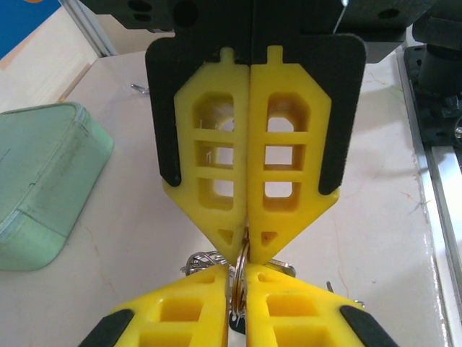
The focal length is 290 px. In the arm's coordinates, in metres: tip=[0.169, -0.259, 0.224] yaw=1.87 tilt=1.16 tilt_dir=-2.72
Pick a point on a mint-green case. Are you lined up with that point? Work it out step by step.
Mint-green case: pixel (43, 188)
Spot straight below the gripper: below the picture
Offset right in the picture: about -0.298 m
Offset up in the picture: about 0.191 m
Picture right, in the arm's axes = (cos(yaw), sin(yaw)) = (cos(1.87), sin(1.87)) = (-0.295, 0.956)
Picture up, in the arm's axes = (-sin(yaw), cos(yaw)) = (-0.956, -0.295)
Move = offset right * picture right + offset up * picture up = -0.298 * (-0.295, 0.956) + 0.191 * (-0.956, -0.295) = (-0.095, -0.341) m
Target = tip + move = (0.169, -0.259) + (-0.095, -0.341) = (0.074, -0.600) m
Length of the move = sqrt((-0.095)^2 + (-0.341)^2) = 0.354 m
Lined up (within 0.02 m)? 0.354 >= 0.02, so no
